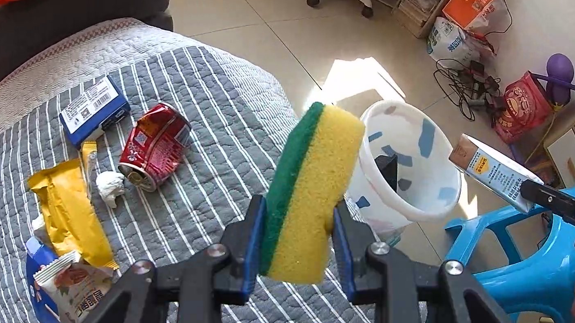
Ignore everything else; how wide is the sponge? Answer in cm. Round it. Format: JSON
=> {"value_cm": 3}
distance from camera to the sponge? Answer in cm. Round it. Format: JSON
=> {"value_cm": 11}
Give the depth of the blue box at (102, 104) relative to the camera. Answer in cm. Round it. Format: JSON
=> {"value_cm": 24}
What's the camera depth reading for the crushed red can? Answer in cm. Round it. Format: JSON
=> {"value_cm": 22}
